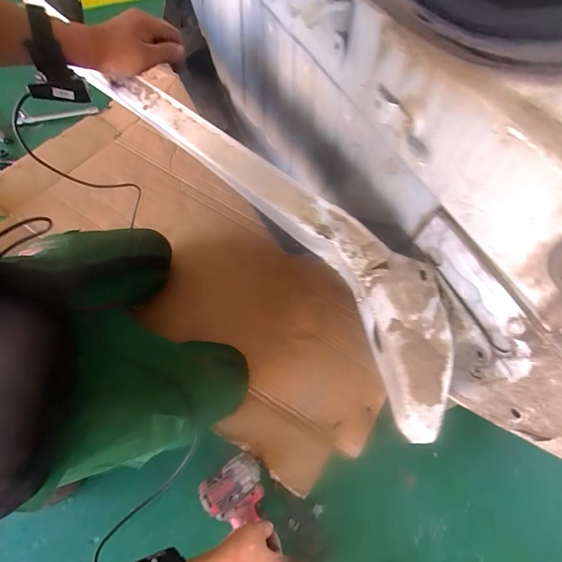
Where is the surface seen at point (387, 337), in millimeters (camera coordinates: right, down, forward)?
(98, 52, 293)

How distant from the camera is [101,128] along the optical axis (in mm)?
1046

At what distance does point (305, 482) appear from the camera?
625 mm

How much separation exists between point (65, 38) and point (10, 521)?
2.666ft

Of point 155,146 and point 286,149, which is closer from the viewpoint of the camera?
point 286,149

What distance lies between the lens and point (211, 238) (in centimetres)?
87.0

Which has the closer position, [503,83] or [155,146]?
[503,83]

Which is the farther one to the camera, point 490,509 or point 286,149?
point 490,509

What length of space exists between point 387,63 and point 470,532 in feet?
2.784

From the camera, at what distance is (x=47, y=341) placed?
43.3 cm

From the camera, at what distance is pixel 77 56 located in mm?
409

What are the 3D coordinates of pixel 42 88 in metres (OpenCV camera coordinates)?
(-0.319, -0.257, 0.424)

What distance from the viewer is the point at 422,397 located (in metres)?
0.266

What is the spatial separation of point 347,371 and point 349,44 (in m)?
0.625

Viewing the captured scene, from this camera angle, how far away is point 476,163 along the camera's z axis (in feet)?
0.693

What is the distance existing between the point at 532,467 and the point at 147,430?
2.509 ft

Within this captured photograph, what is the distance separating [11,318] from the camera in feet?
1.328

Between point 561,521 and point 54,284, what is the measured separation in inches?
40.64

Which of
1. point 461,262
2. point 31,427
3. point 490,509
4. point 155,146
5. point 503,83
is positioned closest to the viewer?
point 503,83

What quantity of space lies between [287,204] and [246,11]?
0.334m

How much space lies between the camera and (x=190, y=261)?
0.852 m

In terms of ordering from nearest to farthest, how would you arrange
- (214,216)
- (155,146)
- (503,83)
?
(503,83)
(214,216)
(155,146)

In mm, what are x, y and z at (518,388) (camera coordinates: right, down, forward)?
(206, 93, 275)
